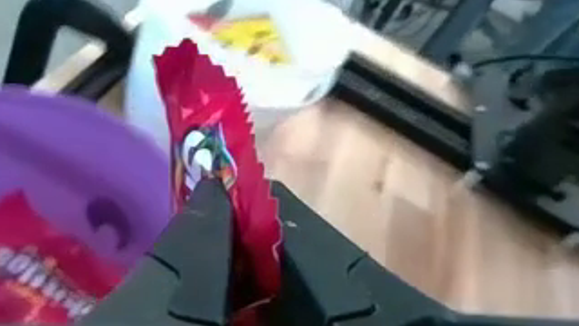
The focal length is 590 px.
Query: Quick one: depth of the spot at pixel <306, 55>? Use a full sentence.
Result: In camera coordinates, the spot at pixel <306, 55> has a depth of 17.0 inches.
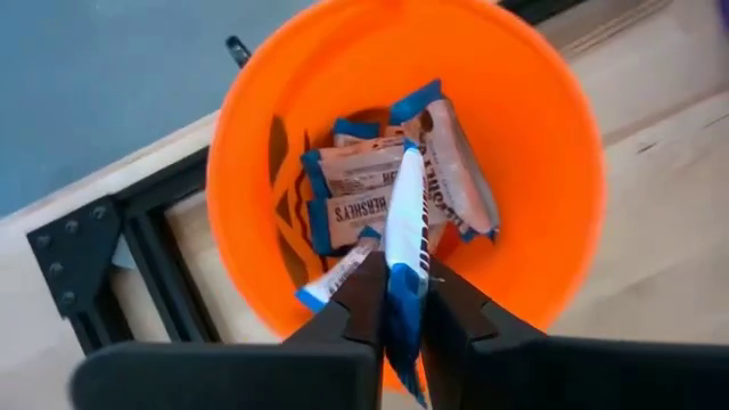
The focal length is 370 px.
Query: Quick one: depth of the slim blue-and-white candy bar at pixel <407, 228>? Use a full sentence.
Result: In camera coordinates, the slim blue-and-white candy bar at pixel <407, 228> has a depth of 3.7 inches.
